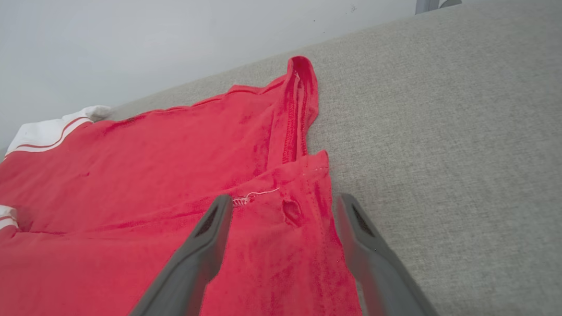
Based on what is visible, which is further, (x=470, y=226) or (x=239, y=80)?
(x=239, y=80)

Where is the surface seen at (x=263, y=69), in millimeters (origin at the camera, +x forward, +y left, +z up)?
(299, 20, 103)

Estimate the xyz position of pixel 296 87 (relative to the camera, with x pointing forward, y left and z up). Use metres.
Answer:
(0.223, -0.013, 0.061)

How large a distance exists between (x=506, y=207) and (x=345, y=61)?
18.5cm

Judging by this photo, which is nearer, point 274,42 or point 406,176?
point 406,176

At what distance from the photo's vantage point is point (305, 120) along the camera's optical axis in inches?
8.18

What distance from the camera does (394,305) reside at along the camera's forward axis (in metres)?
0.064

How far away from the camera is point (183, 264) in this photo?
2.89 inches

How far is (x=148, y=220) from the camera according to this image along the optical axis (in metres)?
0.193

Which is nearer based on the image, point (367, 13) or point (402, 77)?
point (402, 77)

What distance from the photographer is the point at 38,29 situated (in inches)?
16.29

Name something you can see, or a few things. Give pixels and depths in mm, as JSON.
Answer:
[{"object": "bare table", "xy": [466, 125], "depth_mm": 179}, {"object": "garment", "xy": [180, 168], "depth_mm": 222}]

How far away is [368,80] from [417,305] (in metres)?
0.208

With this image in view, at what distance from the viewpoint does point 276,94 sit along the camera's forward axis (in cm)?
24.2

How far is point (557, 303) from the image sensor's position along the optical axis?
0.113m

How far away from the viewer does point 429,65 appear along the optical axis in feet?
0.740

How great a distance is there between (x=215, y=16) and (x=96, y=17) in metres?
0.196

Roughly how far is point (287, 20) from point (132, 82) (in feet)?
1.078
